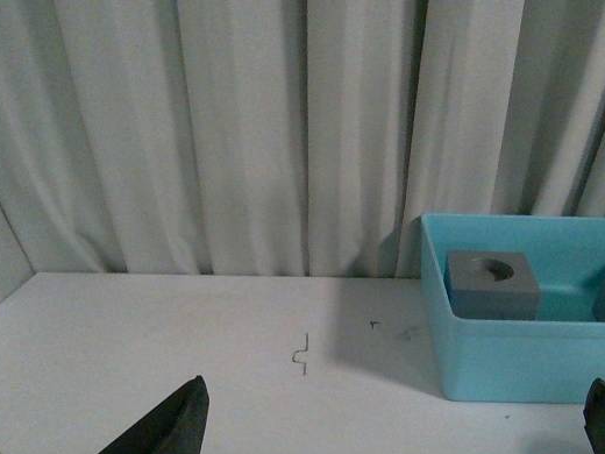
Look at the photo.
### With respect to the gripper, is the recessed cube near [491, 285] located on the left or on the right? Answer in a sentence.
For alignment with the recessed cube near [491, 285], the direction of travel is right.

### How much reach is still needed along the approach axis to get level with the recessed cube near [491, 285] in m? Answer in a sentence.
The approach-axis offset between the TCP and the recessed cube near [491, 285] is 0.341 m.

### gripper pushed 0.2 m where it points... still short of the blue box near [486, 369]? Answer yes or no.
yes

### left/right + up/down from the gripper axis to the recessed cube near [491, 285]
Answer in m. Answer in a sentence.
To line the gripper up with the recessed cube near [491, 285] in its own frame, it should move 0.144 m right and 0.172 m down.

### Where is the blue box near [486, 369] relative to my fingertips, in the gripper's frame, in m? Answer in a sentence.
The fingertips will meet the blue box near [486, 369] after a gripper-frame move of 0.123 m right, 0.213 m down and 0.257 m forward.

